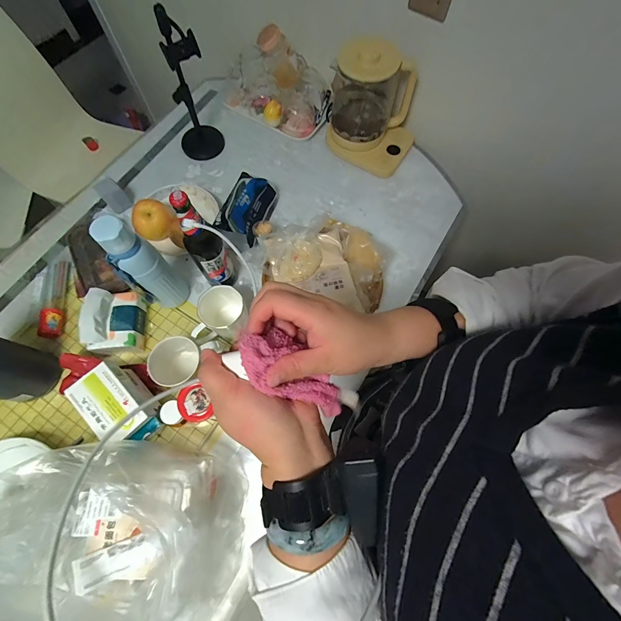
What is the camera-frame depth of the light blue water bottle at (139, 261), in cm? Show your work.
Edge pixels: (95, 218), (182, 304)
Real size across the line of sight: about 22.9 cm
Size in the image = sqrt((182 - 95)^2 + (304 - 218)^2) = 122 px
Focal length: about 310 px
Distance = focal length * real size / size in the image = 310 * 22.9 / 122 = 58.2 cm
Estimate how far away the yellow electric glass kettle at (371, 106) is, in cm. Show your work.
Edge pixels: (382, 38), (366, 171)
Real size across the line of sight: about 31.4 cm
Size in the image = sqrt((382 - 366)^2 + (171 - 38)^2) = 134 px
Distance = focal length * real size / size in the image = 310 * 31.4 / 134 = 72.6 cm
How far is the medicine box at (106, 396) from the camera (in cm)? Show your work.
Edge pixels: (92, 368), (146, 437)
Real size across the line of sight: about 15.4 cm
Size in the image = sqrt((146 - 92)^2 + (437 - 368)^2) = 88 px
Distance = focal length * real size / size in the image = 310 * 15.4 / 88 = 54.2 cm
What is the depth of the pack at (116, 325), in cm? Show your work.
Edge pixels: (78, 320), (146, 320)
Real size across the line of sight: about 13.7 cm
Size in the image = 146 - 78 = 68 px
Distance = focal length * real size / size in the image = 310 * 13.7 / 68 = 62.5 cm
